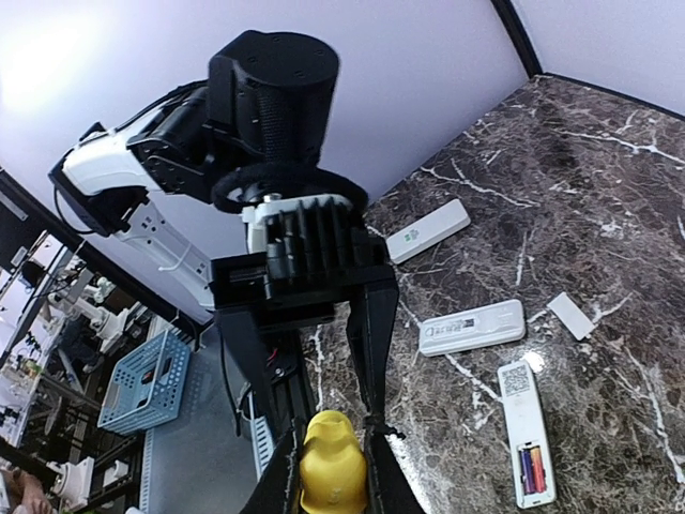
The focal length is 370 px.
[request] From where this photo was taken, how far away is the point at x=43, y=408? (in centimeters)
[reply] 226.9
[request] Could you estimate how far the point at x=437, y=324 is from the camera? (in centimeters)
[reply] 43.1
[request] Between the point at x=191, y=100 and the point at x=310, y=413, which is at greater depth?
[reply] point at x=310, y=413
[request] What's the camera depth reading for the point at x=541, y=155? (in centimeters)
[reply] 50.7
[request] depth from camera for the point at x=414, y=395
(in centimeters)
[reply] 41.2
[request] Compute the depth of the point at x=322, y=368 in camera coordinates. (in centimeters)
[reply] 53.6
